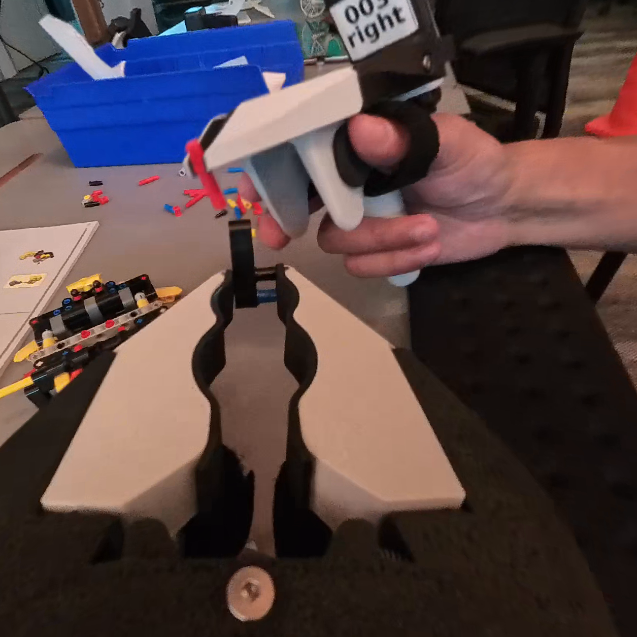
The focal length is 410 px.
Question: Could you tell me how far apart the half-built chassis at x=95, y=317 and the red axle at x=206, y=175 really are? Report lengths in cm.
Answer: 18.9 cm.

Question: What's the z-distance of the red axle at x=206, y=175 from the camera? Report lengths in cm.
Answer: 12.8 cm.

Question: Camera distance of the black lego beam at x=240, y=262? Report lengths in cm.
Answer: 13.9 cm.

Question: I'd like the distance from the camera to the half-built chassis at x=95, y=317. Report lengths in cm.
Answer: 26.6 cm.

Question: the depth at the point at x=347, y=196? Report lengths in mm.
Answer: 170 mm.

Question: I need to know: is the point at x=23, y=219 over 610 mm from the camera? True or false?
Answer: False.

